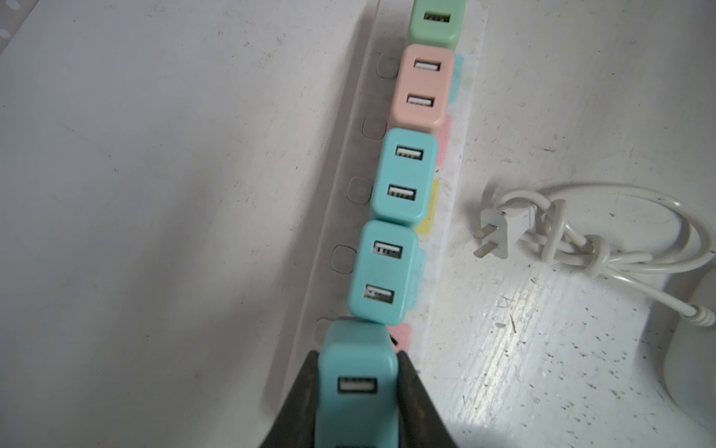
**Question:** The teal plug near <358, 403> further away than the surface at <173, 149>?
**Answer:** No.

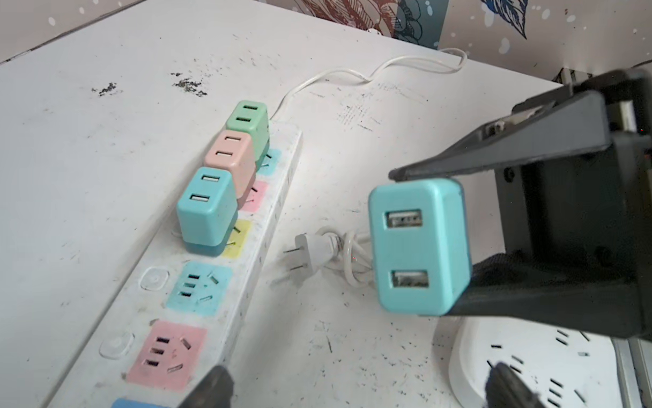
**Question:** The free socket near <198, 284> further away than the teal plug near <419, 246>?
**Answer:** Yes.

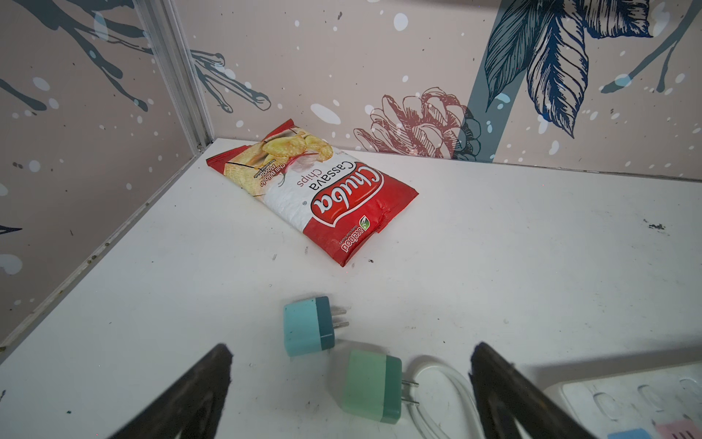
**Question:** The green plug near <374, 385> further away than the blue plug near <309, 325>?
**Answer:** No.

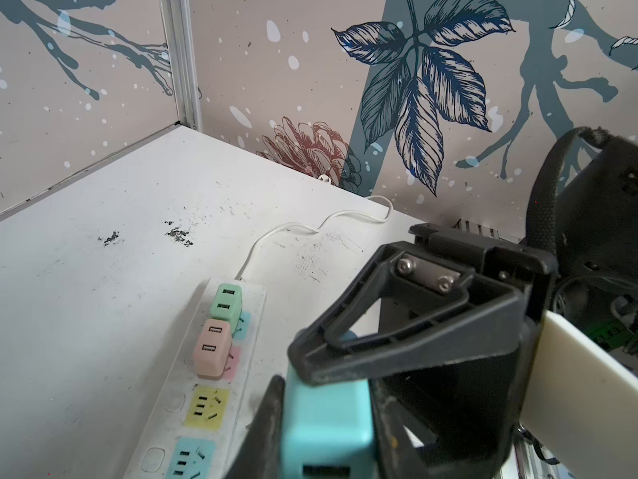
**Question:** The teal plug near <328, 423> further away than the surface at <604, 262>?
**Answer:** No.

